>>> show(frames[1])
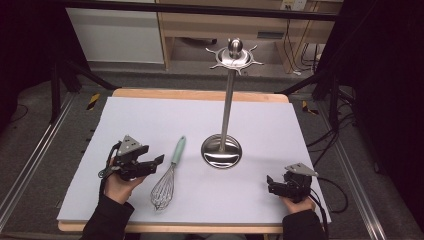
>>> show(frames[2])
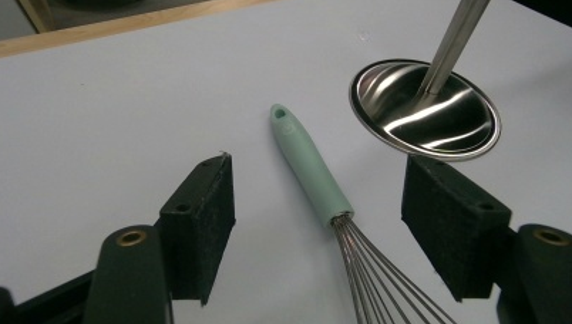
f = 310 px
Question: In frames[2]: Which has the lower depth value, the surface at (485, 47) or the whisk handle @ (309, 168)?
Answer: The nearer one is the whisk handle @ (309, 168).

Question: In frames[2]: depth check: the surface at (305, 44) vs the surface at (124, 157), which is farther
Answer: I'd go with the surface at (305, 44).

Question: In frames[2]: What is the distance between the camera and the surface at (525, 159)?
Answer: 0.268 m, roughly.

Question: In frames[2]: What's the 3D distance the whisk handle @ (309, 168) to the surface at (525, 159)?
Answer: They're about 0.200 m apart.

